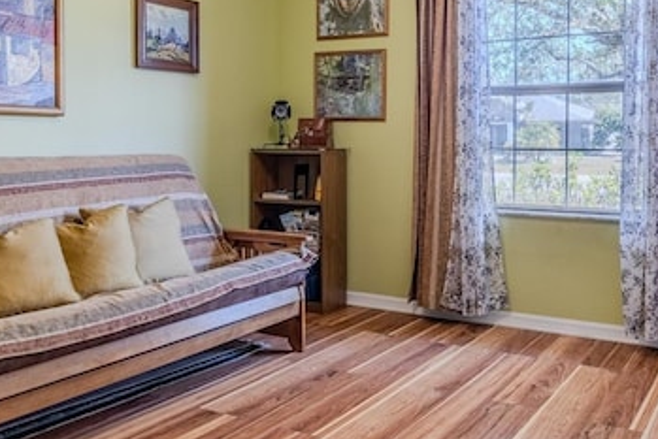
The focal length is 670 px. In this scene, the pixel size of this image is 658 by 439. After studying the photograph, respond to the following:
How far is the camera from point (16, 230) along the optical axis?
2937 mm

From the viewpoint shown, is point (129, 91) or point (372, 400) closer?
point (372, 400)

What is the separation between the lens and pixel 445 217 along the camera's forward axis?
12.9ft

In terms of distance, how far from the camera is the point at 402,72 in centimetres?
418

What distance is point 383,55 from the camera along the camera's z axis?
4.24 meters

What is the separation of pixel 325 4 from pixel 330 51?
0.32m

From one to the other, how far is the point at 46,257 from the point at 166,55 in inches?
61.4

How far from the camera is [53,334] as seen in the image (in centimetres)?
248

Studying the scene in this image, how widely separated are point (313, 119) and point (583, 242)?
76.0 inches

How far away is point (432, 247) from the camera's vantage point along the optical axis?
4.00 metres

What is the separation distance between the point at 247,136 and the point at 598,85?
2.30 metres

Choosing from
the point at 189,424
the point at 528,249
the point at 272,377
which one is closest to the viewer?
the point at 189,424

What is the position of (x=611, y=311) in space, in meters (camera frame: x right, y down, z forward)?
(1.55, 0.51, 3.55)

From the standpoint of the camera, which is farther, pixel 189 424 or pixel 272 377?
pixel 272 377

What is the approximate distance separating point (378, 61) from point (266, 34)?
0.87 metres

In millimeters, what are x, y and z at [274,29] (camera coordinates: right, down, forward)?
(-370, -1333, 4695)

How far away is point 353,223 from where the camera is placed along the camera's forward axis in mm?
4507

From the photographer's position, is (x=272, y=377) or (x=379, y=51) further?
(x=379, y=51)

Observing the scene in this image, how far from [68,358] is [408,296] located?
2.21 m

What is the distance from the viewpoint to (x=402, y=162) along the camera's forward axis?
13.9ft

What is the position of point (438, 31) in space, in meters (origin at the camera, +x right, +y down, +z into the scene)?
(0.65, -1.11, 3.84)

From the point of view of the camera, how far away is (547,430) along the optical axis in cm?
251

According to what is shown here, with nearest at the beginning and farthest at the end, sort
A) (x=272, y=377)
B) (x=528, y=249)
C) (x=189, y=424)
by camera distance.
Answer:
1. (x=189, y=424)
2. (x=272, y=377)
3. (x=528, y=249)
